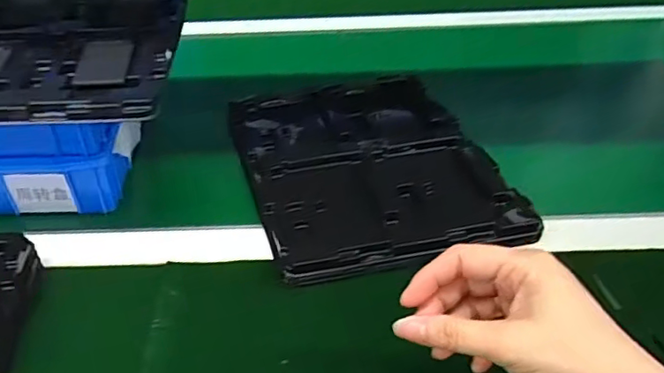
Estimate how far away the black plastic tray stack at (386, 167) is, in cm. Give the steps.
Endpoints: (271, 250), (532, 202)
Real size ≈ 25.4 cm
Size in pixels = √((532 - 271)² + (250 - 202)²) = 265 px
Focal length ≈ 570 px
Depth = focal length × real size / size in pixels = 570 × 25.4 / 265 = 54.6 cm
